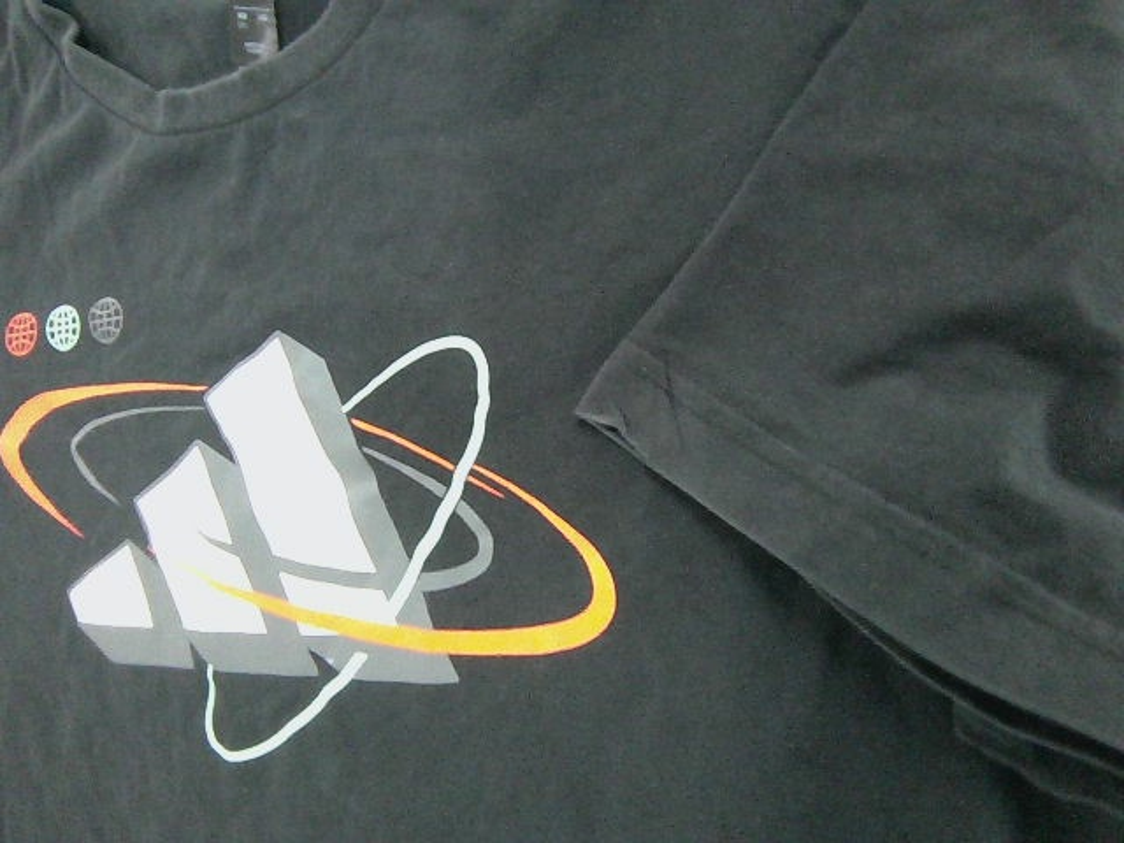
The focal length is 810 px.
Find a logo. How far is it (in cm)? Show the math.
Position in the image: (274, 562)
Endpoints: (250, 355), (362, 681)
Apparent size = sqrt((362 - 250)**2 + (681 - 355)**2) = 345 px
Physical size ~ 11.5 cm
Distance from the camera = focal length * physical size / apparent size = 810 * 11.5 / 345 = 27.0 cm
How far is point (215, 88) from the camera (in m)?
0.28
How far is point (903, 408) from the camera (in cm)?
18.6
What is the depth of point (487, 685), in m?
0.24
